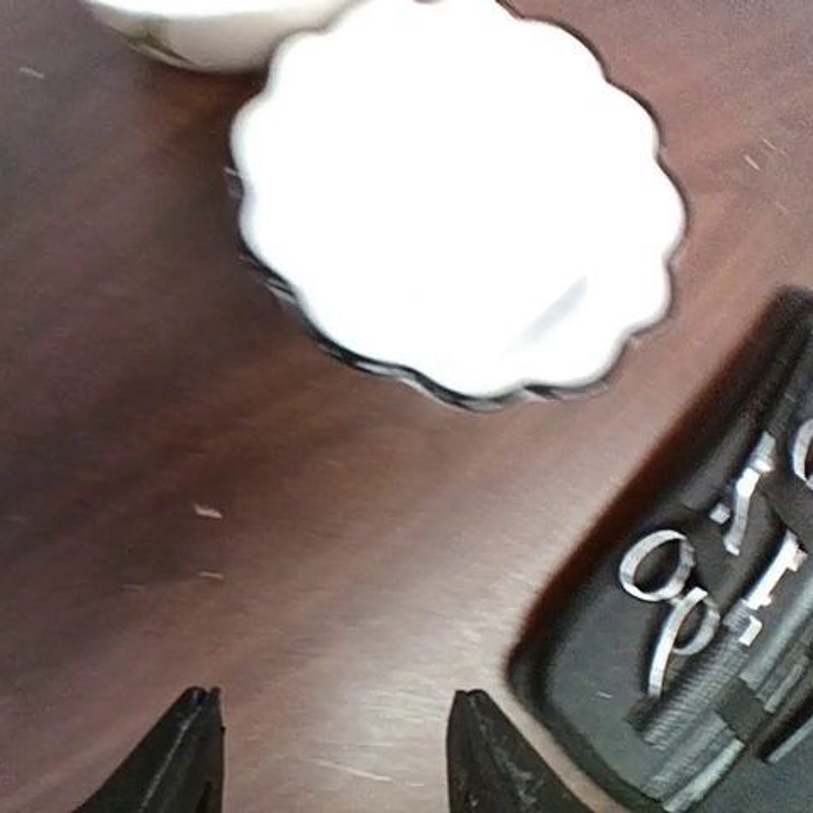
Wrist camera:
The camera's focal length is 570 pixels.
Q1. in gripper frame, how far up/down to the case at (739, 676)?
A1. down by 8.1 centimetres

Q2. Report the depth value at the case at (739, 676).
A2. about 17.8 centimetres

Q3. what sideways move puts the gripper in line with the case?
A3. right by 16.7 centimetres

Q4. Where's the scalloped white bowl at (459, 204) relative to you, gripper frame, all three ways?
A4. right by 3.4 centimetres, up by 8.1 centimetres, forward by 9.9 centimetres

